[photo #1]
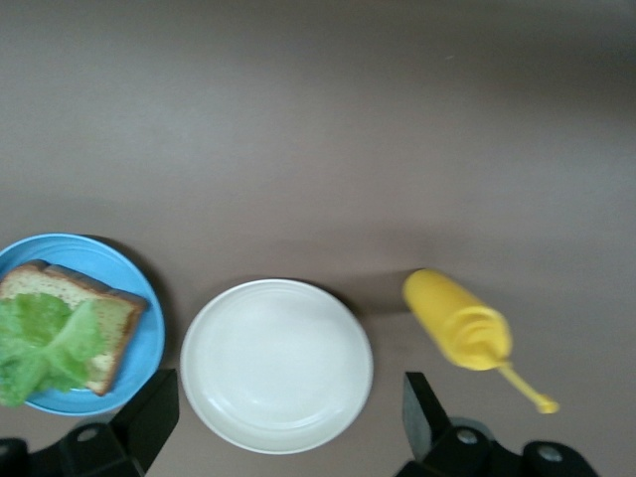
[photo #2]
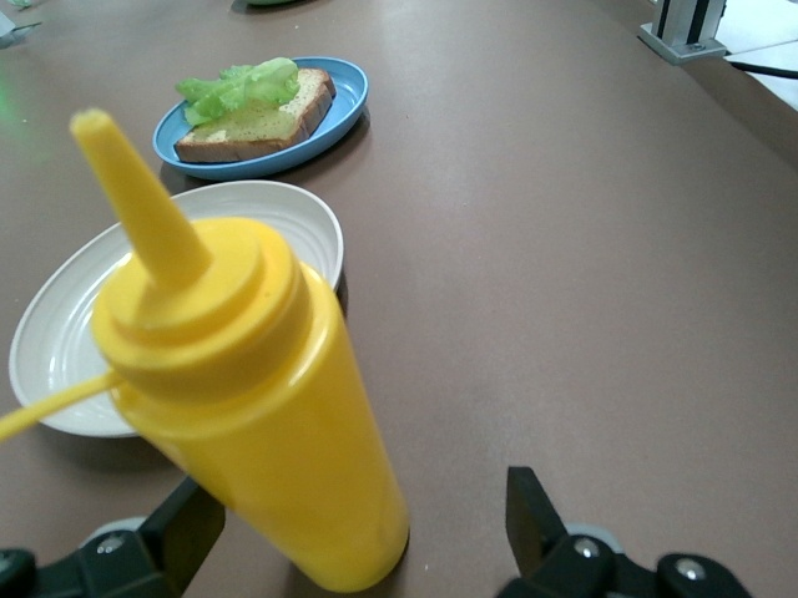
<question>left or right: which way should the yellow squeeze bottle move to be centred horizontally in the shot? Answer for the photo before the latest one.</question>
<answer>left</answer>
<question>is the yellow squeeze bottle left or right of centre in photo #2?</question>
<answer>left</answer>
